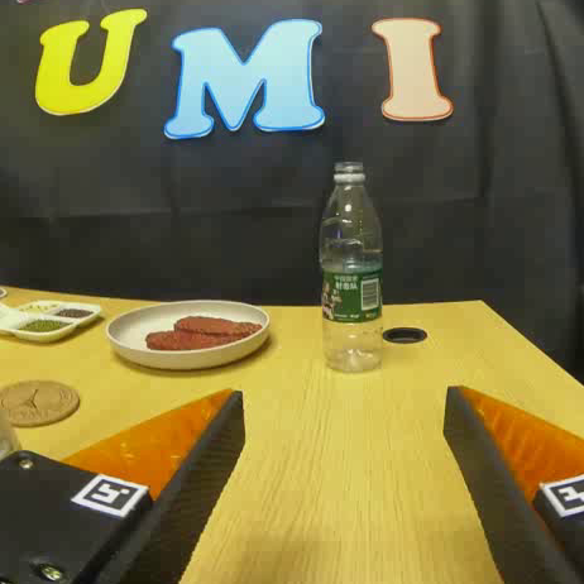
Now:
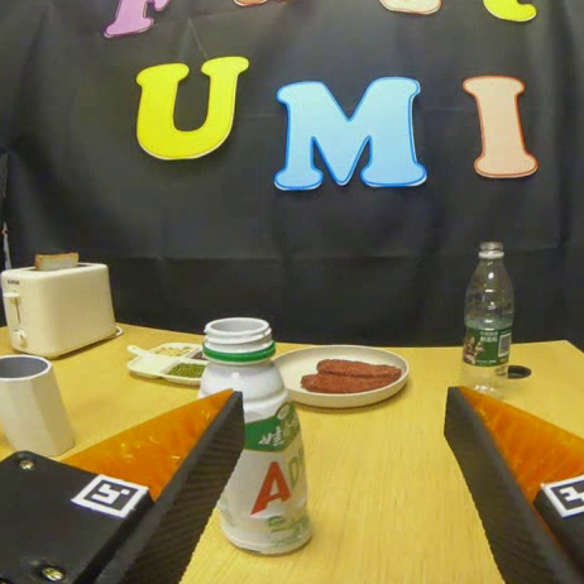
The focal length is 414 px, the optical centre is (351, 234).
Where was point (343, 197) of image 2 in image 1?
[235, 144]
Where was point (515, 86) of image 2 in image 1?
[430, 28]
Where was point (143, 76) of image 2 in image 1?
[46, 35]
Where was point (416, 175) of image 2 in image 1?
[313, 117]
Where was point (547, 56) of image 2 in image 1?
[470, 0]
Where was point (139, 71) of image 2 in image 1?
[43, 31]
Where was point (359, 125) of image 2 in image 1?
[254, 68]
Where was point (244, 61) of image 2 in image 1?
[143, 13]
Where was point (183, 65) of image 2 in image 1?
[85, 21]
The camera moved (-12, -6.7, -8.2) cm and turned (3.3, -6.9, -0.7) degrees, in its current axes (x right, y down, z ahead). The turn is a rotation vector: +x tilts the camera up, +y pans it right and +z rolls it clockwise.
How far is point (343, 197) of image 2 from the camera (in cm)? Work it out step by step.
In image 1: (235, 144)
Lens distortion: too large to triangulate
Estimated depth: about 89.8 cm
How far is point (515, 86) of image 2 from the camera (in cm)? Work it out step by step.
In image 1: (430, 28)
Lens distortion: too large to triangulate
Estimated depth: about 88.4 cm
